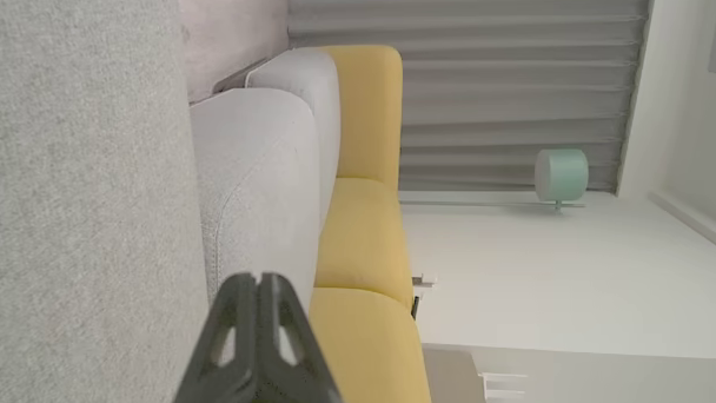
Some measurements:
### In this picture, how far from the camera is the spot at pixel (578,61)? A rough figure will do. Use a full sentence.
The distance between the lens and the spot at pixel (578,61) is 12 feet.

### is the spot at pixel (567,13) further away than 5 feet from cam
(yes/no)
yes

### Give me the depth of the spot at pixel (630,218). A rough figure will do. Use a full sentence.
Looking through the camera, the spot at pixel (630,218) is about 12 feet away.

